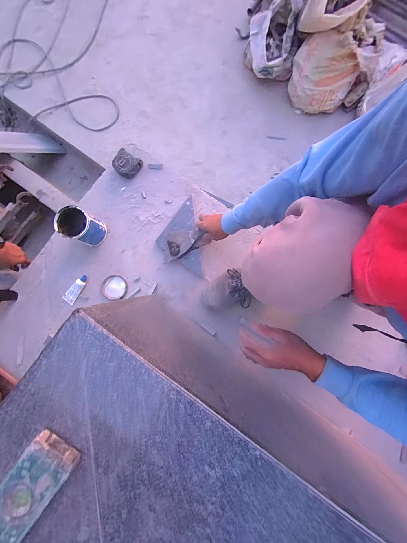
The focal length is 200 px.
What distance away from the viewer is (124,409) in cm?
26.1

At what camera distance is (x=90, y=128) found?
1438 millimetres

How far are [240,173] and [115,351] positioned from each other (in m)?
1.39

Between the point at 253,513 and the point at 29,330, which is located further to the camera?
the point at 29,330

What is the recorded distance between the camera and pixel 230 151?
1.37 metres

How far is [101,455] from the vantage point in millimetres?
258

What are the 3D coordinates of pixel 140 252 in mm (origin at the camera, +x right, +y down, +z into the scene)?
(-224, -67, 724)

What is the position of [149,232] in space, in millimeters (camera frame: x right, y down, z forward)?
(-194, -141, 727)

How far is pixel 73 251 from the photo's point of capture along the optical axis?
73.1 centimetres

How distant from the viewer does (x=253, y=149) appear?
4.502ft

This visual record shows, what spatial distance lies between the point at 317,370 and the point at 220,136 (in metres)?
1.52

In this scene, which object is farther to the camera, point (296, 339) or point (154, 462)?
point (296, 339)

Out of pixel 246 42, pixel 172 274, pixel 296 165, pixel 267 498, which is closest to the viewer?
pixel 267 498

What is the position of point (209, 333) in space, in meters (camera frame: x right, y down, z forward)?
(0.018, 0.203, 0.666)

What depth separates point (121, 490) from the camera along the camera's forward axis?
25.3 cm

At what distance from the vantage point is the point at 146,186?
0.74 metres

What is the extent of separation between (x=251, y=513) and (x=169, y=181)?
81.8 cm

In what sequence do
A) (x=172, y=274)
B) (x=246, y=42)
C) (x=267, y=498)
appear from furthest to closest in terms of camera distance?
(x=246, y=42)
(x=172, y=274)
(x=267, y=498)

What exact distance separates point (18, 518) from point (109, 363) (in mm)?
191

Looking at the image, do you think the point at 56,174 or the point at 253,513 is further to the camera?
the point at 56,174

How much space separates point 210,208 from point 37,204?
1.42 metres

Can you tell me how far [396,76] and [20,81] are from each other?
2.44 m

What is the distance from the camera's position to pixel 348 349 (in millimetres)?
739
